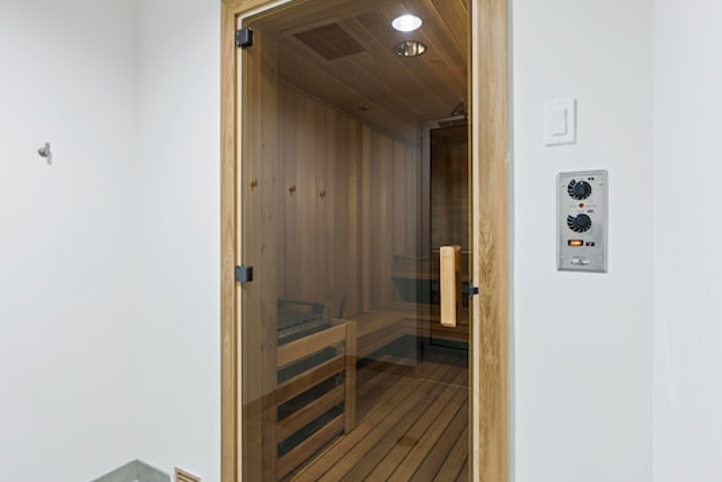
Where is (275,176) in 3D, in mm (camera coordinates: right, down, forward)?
(-374, -282, 1767)

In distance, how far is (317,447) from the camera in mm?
1809

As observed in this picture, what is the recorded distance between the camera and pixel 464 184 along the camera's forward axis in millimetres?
1314

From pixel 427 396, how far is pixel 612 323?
28.0 inches

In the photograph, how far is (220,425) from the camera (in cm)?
174

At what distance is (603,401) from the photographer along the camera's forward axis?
1.04 m

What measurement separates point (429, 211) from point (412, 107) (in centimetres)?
40

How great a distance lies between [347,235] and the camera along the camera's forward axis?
1671mm

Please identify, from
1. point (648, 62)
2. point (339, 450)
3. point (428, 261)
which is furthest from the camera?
point (339, 450)

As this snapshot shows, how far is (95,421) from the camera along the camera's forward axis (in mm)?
1878

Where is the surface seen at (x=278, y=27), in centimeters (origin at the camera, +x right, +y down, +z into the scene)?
(-35, -91, 174)

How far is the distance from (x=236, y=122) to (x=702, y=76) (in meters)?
1.55

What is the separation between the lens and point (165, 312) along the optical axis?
6.41 feet

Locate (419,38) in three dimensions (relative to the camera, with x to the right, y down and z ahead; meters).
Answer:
(0.21, -0.74, 1.48)

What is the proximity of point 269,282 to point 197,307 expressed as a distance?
1.22 ft

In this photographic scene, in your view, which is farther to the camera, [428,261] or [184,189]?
[184,189]

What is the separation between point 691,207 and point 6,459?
237cm

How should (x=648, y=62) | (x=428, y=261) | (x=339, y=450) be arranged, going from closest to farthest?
1. (x=648, y=62)
2. (x=428, y=261)
3. (x=339, y=450)

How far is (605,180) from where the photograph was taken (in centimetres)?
105

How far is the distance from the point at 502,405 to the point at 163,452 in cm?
169

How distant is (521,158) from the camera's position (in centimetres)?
115

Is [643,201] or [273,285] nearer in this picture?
[643,201]

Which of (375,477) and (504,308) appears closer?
(504,308)
